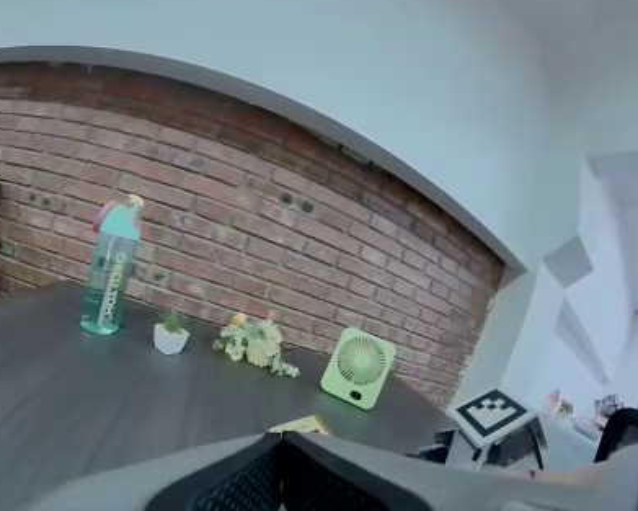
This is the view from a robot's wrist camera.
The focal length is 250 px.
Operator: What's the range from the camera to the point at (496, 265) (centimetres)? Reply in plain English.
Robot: Approximately 115.1 cm.
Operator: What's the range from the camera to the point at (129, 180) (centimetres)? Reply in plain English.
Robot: Approximately 62.2 cm.
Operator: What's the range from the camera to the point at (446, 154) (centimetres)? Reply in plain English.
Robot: Approximately 83.0 cm.
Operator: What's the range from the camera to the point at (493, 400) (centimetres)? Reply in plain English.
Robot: Approximately 19.0 cm.
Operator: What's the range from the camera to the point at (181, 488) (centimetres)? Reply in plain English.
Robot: Approximately 4.3 cm.
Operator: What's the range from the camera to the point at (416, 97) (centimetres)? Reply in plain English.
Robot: Approximately 79.4 cm.
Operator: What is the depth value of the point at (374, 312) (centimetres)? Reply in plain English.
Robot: 89.9 cm.
